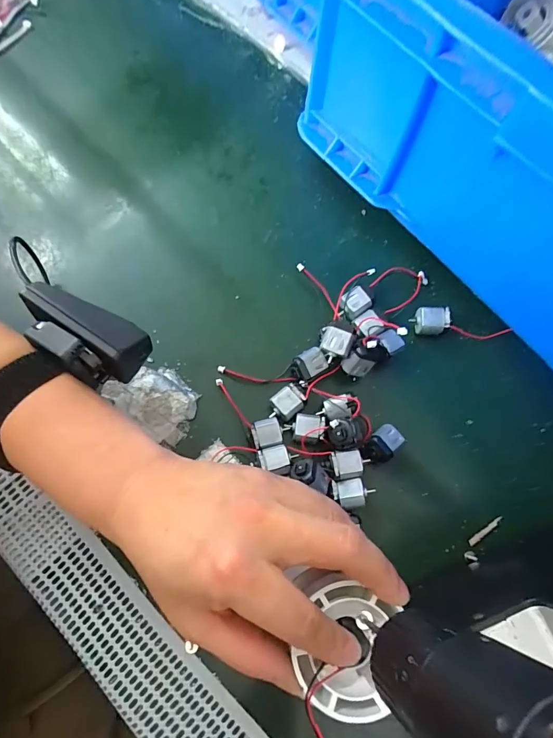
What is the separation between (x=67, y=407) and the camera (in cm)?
19.3

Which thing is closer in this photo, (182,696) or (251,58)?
(182,696)

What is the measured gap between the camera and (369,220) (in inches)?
13.13

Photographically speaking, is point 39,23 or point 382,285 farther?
point 39,23

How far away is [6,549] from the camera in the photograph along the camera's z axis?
0.229 meters

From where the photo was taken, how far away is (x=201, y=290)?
1.029ft

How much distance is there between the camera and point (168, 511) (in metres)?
0.167

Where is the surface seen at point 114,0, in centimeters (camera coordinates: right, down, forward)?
(-16.1, -35.9, 42.1)

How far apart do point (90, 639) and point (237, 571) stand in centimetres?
15.6

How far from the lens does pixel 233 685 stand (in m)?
0.215

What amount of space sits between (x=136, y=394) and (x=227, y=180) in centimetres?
19.6

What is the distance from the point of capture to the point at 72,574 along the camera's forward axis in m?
0.230

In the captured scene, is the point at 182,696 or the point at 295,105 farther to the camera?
the point at 295,105

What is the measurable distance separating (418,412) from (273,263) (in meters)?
0.158

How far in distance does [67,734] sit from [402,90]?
465 millimetres

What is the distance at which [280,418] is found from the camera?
0.269m

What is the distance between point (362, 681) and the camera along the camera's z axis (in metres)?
0.161

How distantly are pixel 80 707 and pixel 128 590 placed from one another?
11.1 cm

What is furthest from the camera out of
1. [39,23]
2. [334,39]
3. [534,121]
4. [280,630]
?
[39,23]

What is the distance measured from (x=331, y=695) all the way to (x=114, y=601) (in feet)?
0.477

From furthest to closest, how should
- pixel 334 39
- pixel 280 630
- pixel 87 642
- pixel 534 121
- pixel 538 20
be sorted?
pixel 538 20, pixel 334 39, pixel 87 642, pixel 534 121, pixel 280 630

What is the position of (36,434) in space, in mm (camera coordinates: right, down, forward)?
(-118, 33, 184)

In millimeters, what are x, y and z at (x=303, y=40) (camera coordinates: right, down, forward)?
(22, -289, 385)
